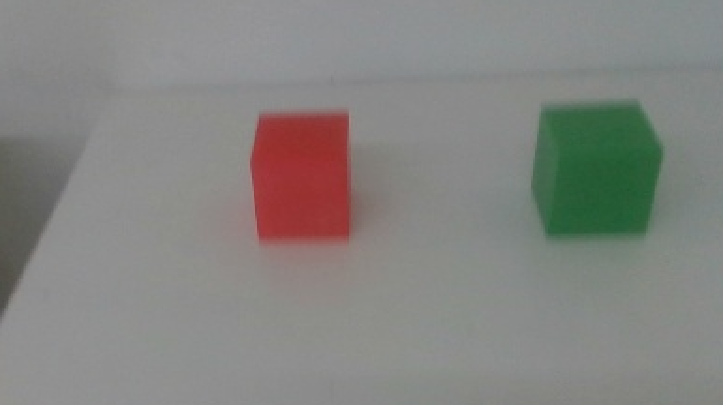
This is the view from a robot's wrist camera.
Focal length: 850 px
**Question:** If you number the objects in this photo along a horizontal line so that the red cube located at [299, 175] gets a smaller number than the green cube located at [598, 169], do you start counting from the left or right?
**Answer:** left

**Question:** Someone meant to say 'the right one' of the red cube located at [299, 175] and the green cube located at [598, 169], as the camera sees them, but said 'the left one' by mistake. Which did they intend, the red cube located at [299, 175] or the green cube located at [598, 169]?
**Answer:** the green cube

